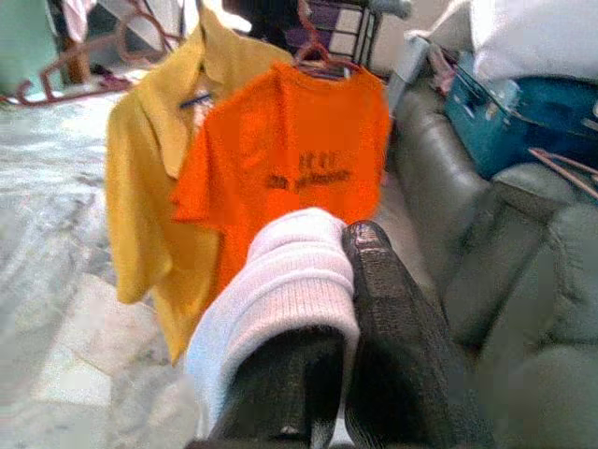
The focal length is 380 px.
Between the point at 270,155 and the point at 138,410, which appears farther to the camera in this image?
the point at 138,410

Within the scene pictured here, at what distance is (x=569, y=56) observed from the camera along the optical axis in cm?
85.9

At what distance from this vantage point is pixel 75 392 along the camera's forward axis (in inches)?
34.92

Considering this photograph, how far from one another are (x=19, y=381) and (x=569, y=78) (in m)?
1.478

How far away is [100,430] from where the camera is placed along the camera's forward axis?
0.834 meters

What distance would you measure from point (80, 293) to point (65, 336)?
0.493 ft

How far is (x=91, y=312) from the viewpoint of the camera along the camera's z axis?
1057 millimetres

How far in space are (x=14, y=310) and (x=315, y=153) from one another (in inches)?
38.04

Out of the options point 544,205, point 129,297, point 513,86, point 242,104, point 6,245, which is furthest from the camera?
point 6,245

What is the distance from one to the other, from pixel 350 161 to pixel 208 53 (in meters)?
0.312

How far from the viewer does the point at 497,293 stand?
0.886m

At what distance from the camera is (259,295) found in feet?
0.224

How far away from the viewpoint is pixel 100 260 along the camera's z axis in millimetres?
1220

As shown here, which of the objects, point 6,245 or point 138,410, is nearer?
point 138,410

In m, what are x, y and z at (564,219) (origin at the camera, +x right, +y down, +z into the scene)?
(0.493, -0.002, 0.707)

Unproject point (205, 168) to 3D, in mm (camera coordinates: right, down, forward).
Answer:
(-128, -69, 511)

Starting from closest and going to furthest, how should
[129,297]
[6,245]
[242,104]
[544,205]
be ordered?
1. [242,104]
2. [129,297]
3. [544,205]
4. [6,245]

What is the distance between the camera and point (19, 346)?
95.6cm

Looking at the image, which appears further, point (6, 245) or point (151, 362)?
point (6, 245)

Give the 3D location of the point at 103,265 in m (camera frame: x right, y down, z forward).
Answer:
(-0.627, 0.142, 1.207)

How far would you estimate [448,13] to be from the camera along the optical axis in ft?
3.838

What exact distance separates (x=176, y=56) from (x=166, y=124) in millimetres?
97

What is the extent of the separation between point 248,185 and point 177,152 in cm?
11.2
